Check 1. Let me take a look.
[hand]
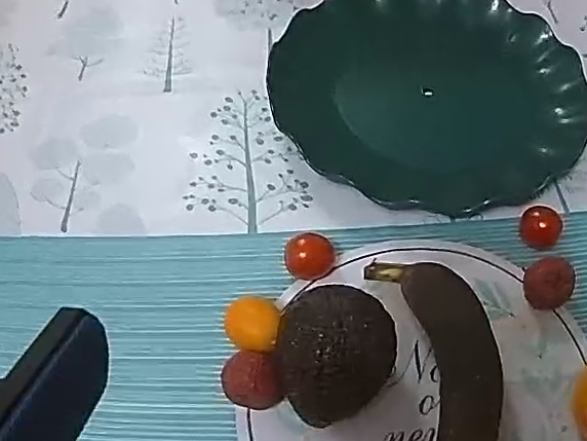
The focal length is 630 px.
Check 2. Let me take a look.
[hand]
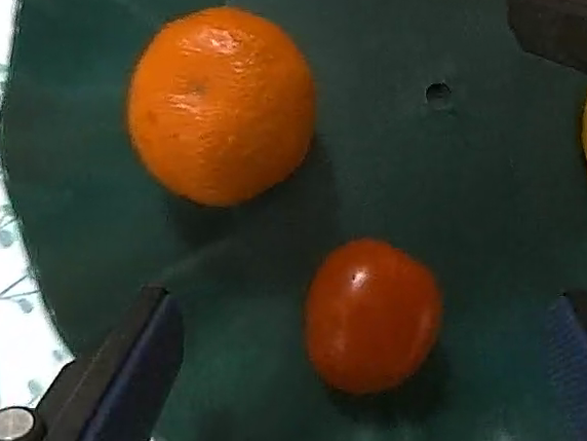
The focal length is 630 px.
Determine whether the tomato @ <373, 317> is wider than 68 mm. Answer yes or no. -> No.
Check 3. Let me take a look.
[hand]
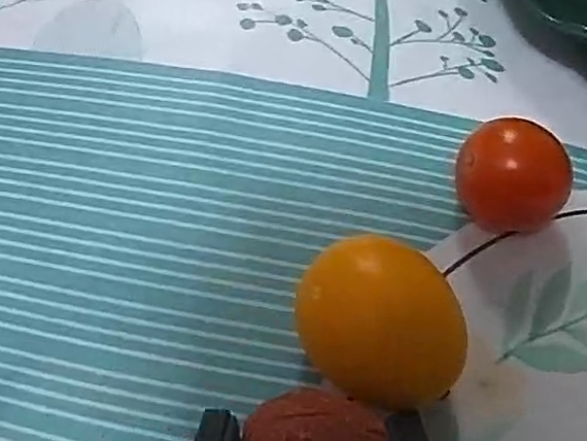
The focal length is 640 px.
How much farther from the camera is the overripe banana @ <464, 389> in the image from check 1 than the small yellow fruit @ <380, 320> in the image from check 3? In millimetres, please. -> 181 mm.
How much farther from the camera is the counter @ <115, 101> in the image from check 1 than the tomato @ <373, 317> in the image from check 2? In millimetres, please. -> 323 mm.
